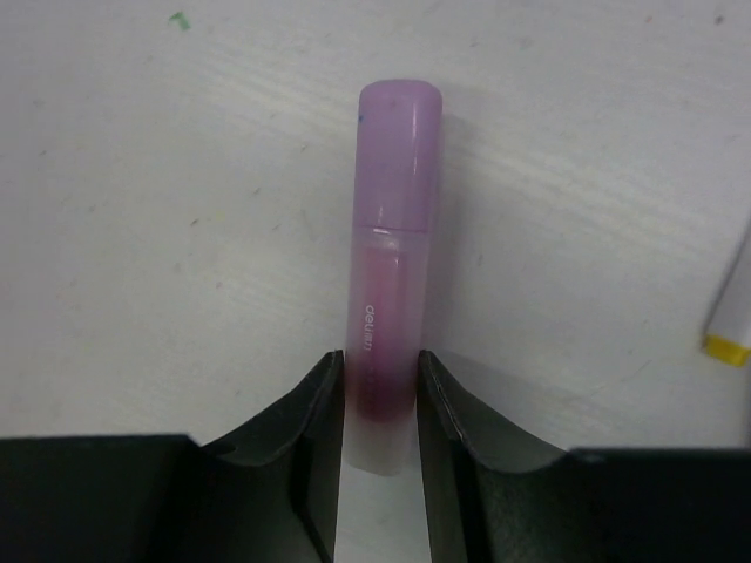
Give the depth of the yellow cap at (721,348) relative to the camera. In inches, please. 5.2 inches
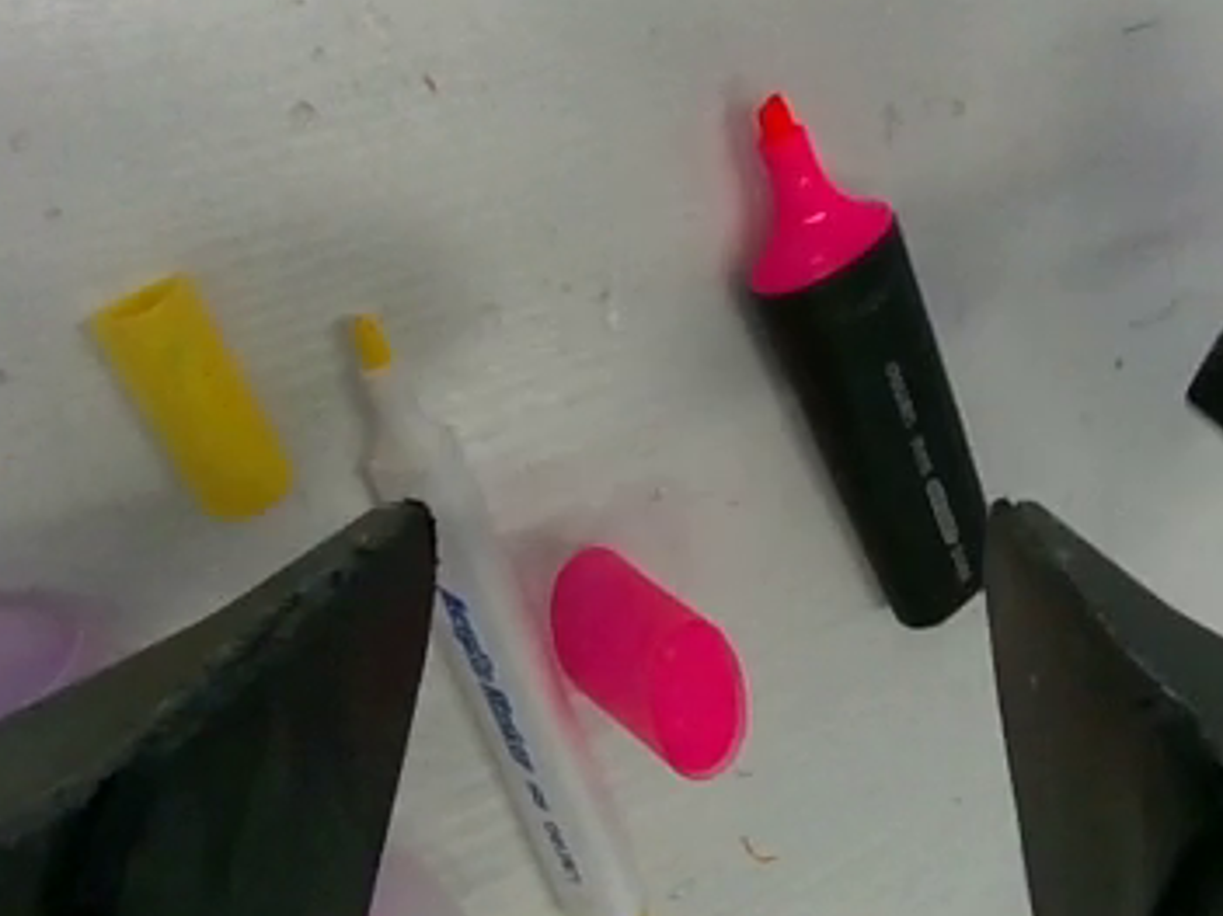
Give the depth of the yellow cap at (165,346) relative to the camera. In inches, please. 6.6 inches
